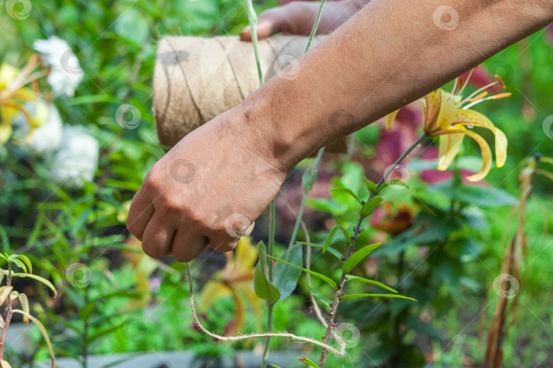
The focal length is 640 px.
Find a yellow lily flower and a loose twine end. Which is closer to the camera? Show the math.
Yellow lily flower: at (459, 124), depth: about 63.3 cm
Loose twine end: at (255, 335), depth: about 52.7 cm
Comparison: 52.7 < 63.3
Closer to the camera: loose twine end
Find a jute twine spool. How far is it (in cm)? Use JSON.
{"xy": [217, 79], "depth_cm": 70.6}
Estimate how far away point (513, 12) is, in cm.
50.0
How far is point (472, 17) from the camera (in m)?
0.497
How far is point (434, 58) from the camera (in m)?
0.506
